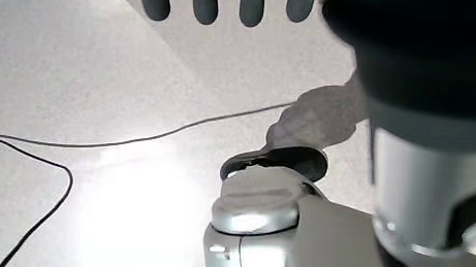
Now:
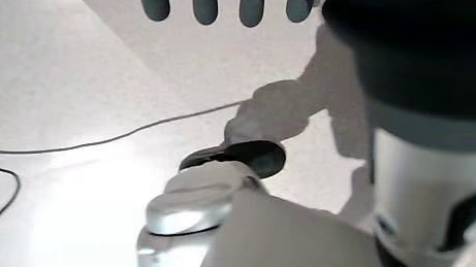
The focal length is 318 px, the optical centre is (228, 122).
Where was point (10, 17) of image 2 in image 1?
[69, 23]
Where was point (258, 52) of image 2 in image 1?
[301, 56]
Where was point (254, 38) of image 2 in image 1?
[296, 44]
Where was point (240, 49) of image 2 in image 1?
[282, 54]
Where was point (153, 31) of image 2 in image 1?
[197, 37]
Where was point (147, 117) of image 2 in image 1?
[190, 118]
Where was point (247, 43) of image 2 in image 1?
[289, 49]
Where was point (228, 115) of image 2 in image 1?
[269, 119]
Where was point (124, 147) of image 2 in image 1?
[169, 148]
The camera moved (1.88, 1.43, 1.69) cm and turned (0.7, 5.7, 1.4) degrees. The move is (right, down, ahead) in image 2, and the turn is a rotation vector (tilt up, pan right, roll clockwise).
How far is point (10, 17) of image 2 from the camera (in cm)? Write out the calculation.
Match in image 1: (69, 23)
Lens distortion: too large to triangulate
Depth ~ 68.6 cm
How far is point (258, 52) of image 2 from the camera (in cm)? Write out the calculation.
Match in image 1: (301, 56)
Lens distortion: small
Corrected for the turn = (301, 56) rotated by (-0.7, -5.7, -1.4) degrees = (267, 60)
Shift in x = 267 - 258 = 9 px, too small to triangulate
Depth ~ 66.3 cm
